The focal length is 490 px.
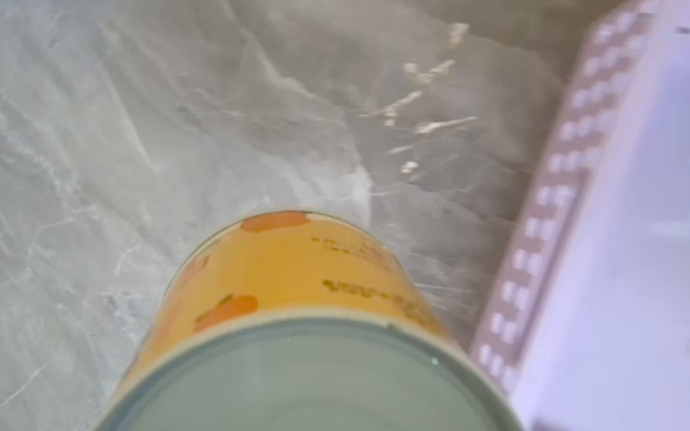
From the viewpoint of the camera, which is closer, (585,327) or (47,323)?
(47,323)

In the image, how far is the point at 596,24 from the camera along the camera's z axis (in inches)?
9.75

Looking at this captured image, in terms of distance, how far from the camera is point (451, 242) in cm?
25.6

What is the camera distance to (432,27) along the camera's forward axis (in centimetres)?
25.0

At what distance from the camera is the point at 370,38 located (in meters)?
0.25

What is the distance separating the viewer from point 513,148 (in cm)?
25.7

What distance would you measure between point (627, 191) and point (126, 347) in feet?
0.88

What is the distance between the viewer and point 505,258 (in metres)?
0.26

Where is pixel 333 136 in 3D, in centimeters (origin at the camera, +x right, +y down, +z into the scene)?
(-0.7, -3.8, 24.8)

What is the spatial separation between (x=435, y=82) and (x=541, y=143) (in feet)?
0.20

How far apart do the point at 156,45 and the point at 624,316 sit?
0.894ft

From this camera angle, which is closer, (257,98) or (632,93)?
(632,93)

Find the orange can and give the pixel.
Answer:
[298,272]

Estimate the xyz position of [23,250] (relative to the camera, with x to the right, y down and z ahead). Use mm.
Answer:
(-167, 17, 235)

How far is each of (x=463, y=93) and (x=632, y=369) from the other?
0.16m

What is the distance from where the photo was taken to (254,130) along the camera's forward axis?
243 mm

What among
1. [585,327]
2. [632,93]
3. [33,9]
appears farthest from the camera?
[585,327]

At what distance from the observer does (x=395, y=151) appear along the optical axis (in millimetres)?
251
